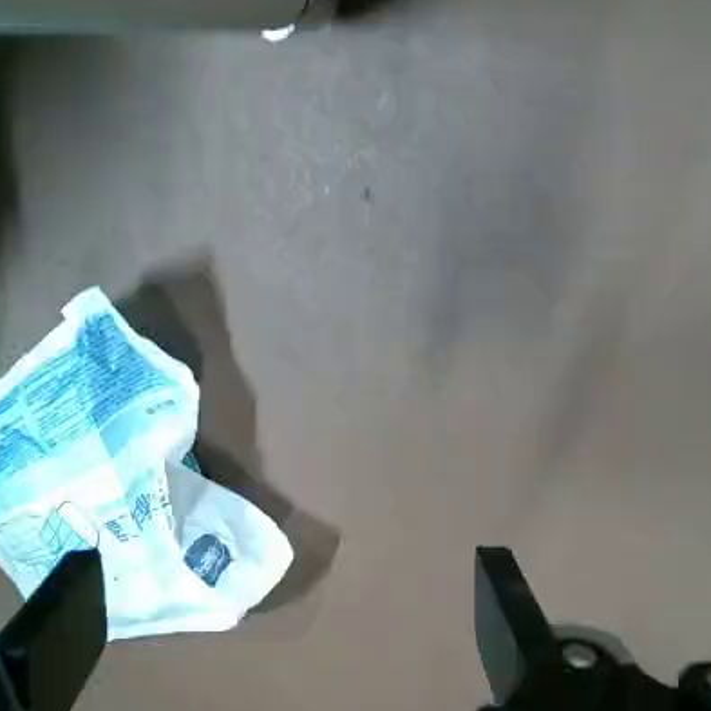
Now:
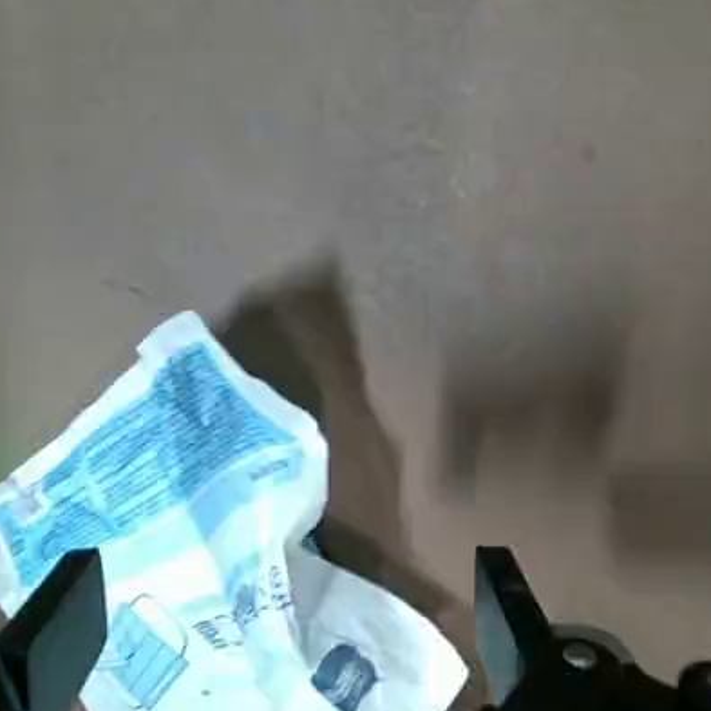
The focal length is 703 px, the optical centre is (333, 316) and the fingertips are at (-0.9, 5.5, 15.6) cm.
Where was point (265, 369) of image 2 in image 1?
[154, 332]
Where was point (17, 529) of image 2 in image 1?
out of view
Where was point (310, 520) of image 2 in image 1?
[187, 444]
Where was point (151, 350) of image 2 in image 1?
[71, 313]
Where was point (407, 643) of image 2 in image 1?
[255, 534]
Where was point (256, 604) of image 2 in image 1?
[150, 507]
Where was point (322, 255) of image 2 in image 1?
[201, 247]
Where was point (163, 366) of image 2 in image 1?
[82, 325]
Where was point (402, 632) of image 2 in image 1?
[252, 527]
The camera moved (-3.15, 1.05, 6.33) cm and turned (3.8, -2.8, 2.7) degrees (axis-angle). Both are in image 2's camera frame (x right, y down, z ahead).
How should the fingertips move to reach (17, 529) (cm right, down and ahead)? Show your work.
Match in image 1: out of view, so can't triangulate
Depth by eye ≈ 29.1 cm
Right of the camera = (x - centre x) × depth / focal length = (17 - 333) × 29.1 / 703 = -13.1 cm
Down from the camera = (y - centre y) × depth / focal length = (529 - 316) × 29.1 / 703 = 8.8 cm
Offset = (right, down, depth) - fingertips = (-13.1, 8.8, 29.1) - (-0.9, 5.5, 15.6) = (-12.2, 3.3, 13.5) cm
Between the fingers? no
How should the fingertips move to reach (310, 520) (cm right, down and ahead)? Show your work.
Match in image 1: (187, 444)
Lens distortion: small
Corrected for the turn = (187, 444) rotated by (-3.8, 2.8, -2.7) degrees = (228, 497)
Disparity in x = 228 - 310 = -82 px
Pixels from centre = 228 - 333 = -105 px
Depth = (focal length × move right - pixels from centre × move ahead) / disparity = (703 × (-3.15) - (-105) × 6.33) / (-82) = (-2214.45 - (-664.65)) / (-82) = -1549.8 / (-82) = 18.9 cm
Right of the camera = (x - centre x) × depth / focal length = (310 - 333) × 18.9 / 703 = -0.6 cm
Down from the camera = (y - centre y) × depth / focal length = (520 - 316) × 18.9 / 703 = 5.5 cm
Offset = (right, down, depth) - fingertips = (-0.6, 5.5, 18.9) - (-0.9, 5.5, 15.6) = (0.3, 0.0, 3.3) cm
Between the fingers? no
